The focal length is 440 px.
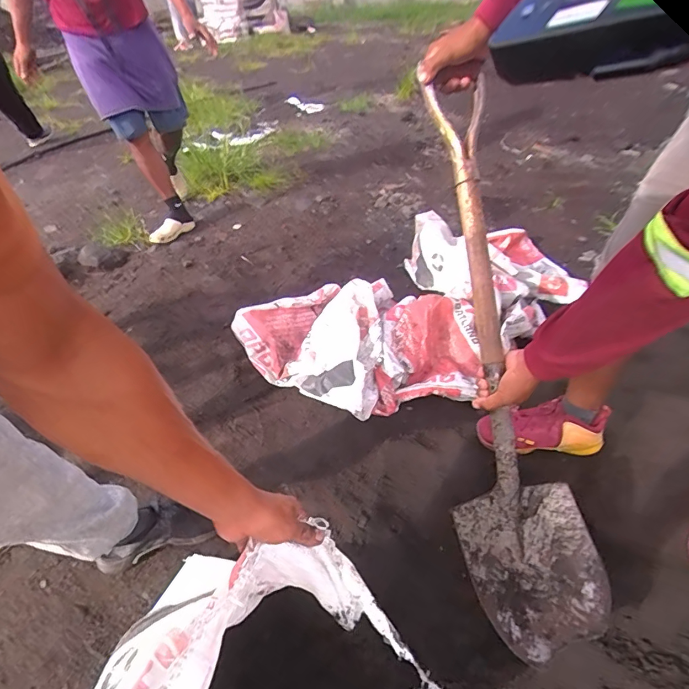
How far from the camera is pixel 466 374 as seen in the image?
3.915ft

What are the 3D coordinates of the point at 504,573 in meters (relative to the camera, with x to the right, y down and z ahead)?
(0.268, 0.383, 0.738)

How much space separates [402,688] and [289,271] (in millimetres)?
1482

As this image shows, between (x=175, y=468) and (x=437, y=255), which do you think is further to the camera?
(x=437, y=255)

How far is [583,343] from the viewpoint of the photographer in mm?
600

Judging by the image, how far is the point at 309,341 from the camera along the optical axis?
122.5cm

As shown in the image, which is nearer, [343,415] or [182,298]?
[343,415]

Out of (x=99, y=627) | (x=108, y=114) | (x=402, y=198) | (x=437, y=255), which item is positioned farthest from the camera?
(x=402, y=198)

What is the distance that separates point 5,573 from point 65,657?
238 millimetres

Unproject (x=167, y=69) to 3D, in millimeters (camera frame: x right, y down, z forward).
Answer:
(-815, -1267, 2035)

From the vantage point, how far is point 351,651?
56.9cm

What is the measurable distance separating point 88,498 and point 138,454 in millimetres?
476

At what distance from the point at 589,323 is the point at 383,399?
23.25 inches

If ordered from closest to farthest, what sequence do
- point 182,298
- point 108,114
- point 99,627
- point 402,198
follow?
1. point 99,627
2. point 182,298
3. point 108,114
4. point 402,198

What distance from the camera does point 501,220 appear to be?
93.64 inches

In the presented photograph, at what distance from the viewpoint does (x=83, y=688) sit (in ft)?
2.361

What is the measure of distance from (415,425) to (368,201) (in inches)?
63.21

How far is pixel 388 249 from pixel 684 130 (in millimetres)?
1323

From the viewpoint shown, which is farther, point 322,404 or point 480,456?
point 322,404

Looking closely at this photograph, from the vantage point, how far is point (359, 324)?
3.892 ft

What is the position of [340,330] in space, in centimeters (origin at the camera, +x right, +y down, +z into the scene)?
(-1.1, -3.7, 116.7)

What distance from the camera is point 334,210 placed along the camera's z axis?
88.88 inches

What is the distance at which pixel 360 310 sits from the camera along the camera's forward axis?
120.5cm
